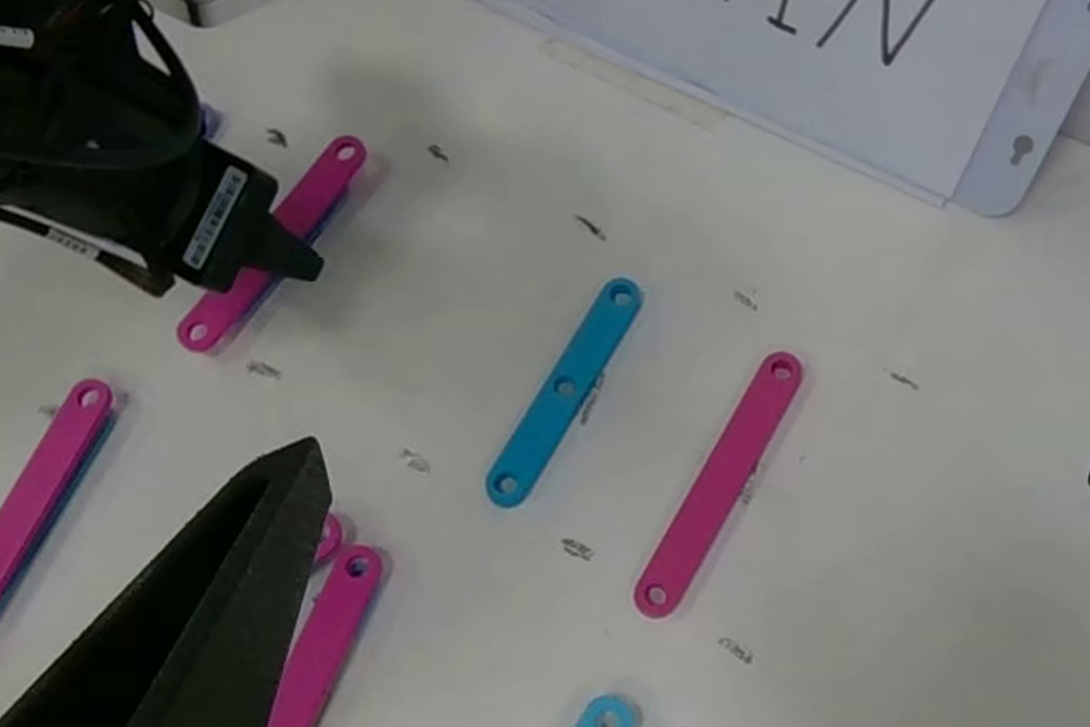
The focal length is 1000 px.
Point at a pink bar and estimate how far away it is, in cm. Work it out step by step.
Position in the image: (731, 464)
Endpoints: (645, 614), (793, 356)
Span in pixels = √((793 - 645)² + (614 - 356)²) = 297 px
Actual span ≈ 13.0 cm
Distance = focal length × actual span / span in pixels = 1000 × 13.0 / 297 = 43.8 cm
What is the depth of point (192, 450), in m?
0.45
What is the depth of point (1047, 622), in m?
0.39
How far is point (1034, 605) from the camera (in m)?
0.39
